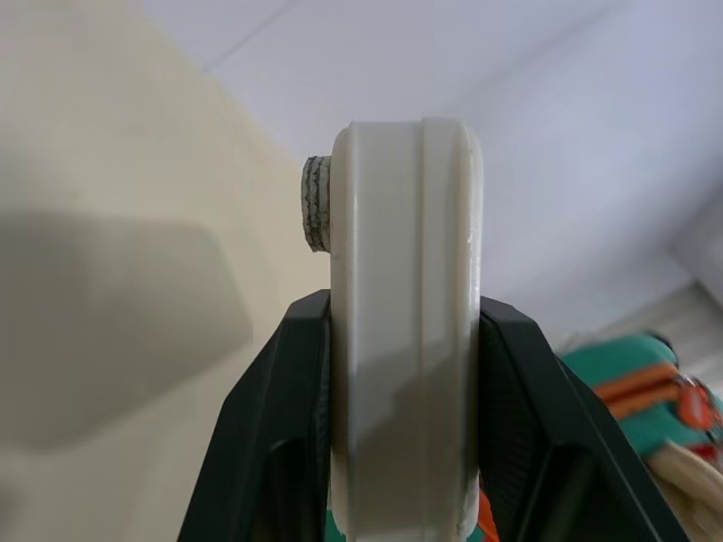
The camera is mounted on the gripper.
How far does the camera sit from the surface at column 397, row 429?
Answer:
approx. 0.07 metres
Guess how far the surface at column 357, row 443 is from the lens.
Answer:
approx. 0.07 metres
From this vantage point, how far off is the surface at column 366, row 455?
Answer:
approx. 0.08 metres
